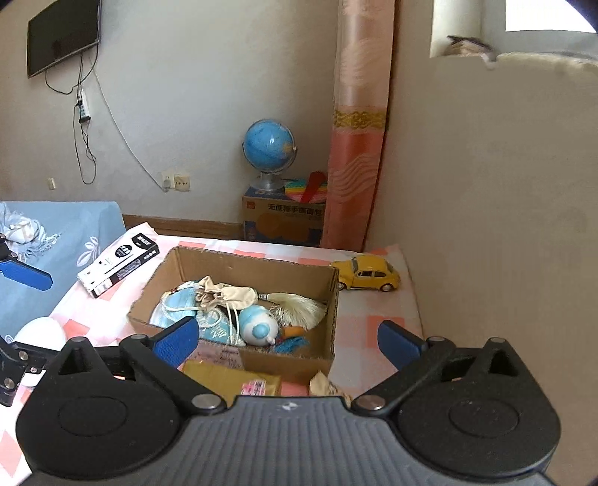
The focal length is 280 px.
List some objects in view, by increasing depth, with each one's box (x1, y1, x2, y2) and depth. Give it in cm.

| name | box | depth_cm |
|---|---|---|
| yellow box | [182, 360, 282, 406] | 22.7 |
| blue and white ball | [238, 305, 279, 347] | 29.9 |
| light blue cloth pouch | [196, 307, 246, 347] | 30.8 |
| beige drawstring pouch | [195, 276, 258, 310] | 31.4 |
| light blue cloth pouch | [149, 287, 198, 329] | 32.2 |
| white bristle brush | [258, 293, 326, 330] | 35.4 |
| open cardboard box | [128, 247, 338, 385] | 38.4 |
| yellow toy car | [331, 254, 400, 292] | 39.8 |
| white and black box | [77, 233, 159, 298] | 43.3 |
| pink curtain | [321, 0, 395, 251] | 51.0 |
| blue globe | [243, 119, 297, 173] | 96.4 |

